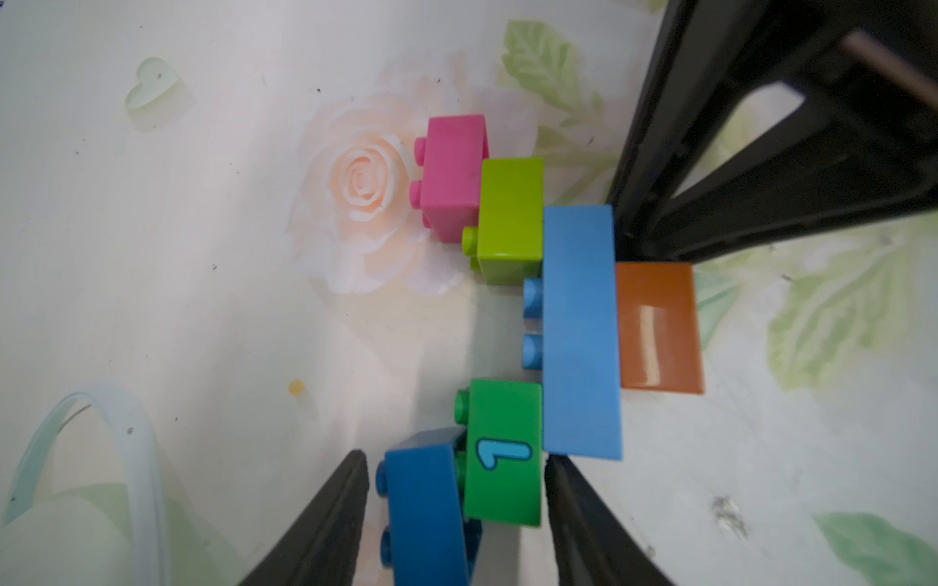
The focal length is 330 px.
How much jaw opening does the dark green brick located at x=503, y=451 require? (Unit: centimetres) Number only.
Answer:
1.9
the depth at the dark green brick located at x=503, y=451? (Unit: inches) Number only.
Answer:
3.4
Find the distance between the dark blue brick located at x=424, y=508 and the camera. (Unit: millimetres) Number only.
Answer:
88
